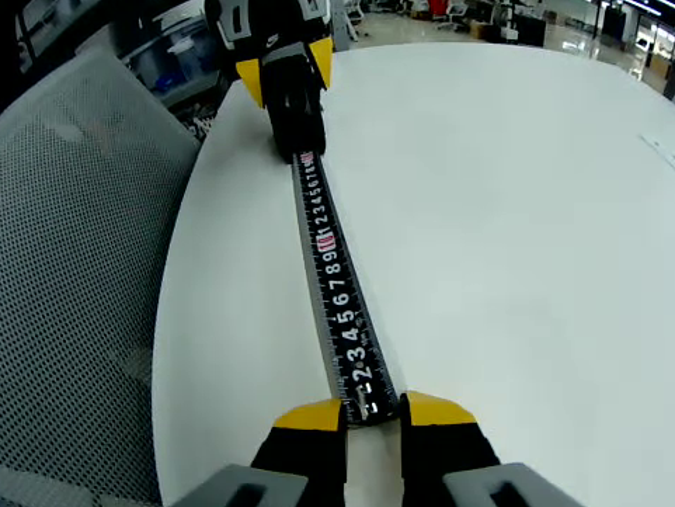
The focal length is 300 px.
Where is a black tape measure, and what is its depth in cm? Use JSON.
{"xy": [358, 370], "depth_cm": 12.2}
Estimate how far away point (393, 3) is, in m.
4.337
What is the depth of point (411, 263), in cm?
17.1
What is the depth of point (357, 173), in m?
0.228
